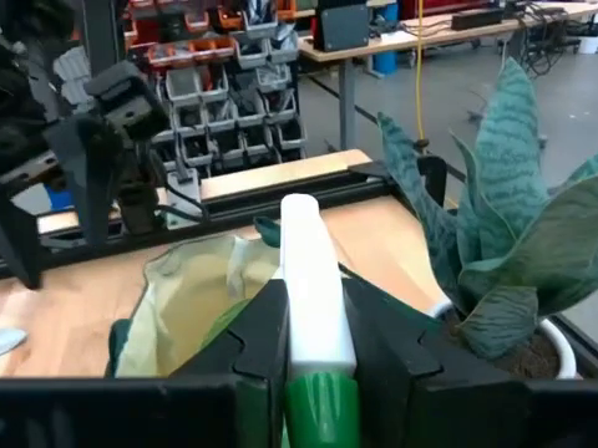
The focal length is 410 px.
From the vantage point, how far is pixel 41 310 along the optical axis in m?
0.450

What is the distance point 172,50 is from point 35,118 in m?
1.899

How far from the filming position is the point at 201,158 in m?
2.137

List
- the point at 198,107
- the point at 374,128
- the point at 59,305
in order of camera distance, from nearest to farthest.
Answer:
the point at 59,305 < the point at 198,107 < the point at 374,128

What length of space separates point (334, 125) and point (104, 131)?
2.992m

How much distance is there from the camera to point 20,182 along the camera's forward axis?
0.809 ft

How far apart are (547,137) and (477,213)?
293.2 cm

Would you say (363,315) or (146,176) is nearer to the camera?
(363,315)

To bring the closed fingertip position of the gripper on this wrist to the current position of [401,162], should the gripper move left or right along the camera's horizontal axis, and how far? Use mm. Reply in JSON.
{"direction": "right", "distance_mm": 60}

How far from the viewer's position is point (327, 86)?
397.0 cm

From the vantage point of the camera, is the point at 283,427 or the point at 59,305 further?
the point at 59,305

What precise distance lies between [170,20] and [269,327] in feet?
7.017

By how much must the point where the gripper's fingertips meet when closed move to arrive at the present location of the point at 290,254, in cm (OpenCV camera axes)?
(-0.5, -1.1, 0.3)

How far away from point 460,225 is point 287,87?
1.968m

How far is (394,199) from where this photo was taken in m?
0.595

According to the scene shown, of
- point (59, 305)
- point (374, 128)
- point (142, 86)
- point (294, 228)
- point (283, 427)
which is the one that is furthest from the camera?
point (374, 128)

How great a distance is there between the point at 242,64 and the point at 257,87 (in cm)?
14.4

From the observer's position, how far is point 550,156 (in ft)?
8.188

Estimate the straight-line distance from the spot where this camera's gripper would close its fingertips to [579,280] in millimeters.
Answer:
167

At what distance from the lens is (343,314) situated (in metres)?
0.092

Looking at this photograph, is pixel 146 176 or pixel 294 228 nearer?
pixel 294 228

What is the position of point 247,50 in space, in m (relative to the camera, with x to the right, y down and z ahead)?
(-0.258, -0.857, 1.980)

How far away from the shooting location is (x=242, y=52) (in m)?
1.978

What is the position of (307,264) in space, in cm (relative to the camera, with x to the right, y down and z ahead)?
(0.2, 1.1, 10.6)

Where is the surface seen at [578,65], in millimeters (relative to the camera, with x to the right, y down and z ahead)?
(2643, -1507, 4019)

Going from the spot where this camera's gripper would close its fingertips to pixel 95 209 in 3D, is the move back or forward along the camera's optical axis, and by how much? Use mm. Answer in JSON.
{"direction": "forward", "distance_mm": 120}

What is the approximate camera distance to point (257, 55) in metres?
1.956
